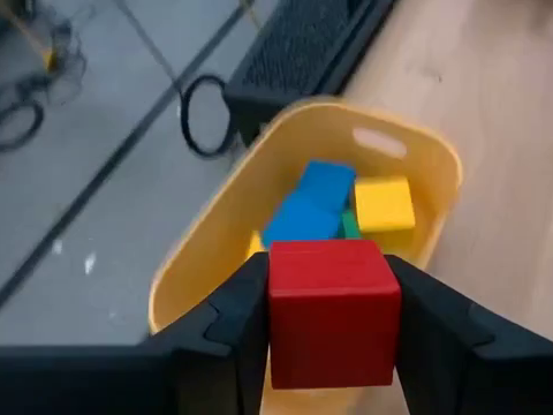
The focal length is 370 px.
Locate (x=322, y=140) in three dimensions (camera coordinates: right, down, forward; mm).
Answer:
(27, -40, 221)

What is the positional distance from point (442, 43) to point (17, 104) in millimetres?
2093

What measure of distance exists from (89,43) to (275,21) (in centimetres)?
158.4

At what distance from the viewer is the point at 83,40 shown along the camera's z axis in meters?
2.00

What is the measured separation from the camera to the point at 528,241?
7.89 inches

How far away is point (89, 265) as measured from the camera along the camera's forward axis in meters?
1.26

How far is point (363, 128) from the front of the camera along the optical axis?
20.7 centimetres

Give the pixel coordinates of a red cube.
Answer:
(334,310)

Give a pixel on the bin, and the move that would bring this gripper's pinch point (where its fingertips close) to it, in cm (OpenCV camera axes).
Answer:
(211,254), offset (-4.9, 0.4, 8.6)

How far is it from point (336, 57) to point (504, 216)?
0.16 metres

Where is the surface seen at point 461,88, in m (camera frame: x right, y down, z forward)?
(0.135, -0.087, 0.265)

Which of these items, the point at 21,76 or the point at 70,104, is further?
the point at 21,76

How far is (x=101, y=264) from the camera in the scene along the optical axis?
1252 millimetres

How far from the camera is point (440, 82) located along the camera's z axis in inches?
10.70

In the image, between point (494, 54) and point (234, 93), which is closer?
point (494, 54)

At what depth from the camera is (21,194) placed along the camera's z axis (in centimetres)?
152.0

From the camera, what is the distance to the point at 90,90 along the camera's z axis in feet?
5.76

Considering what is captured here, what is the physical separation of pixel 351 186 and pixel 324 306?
0.441 ft

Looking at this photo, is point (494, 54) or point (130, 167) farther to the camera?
point (130, 167)
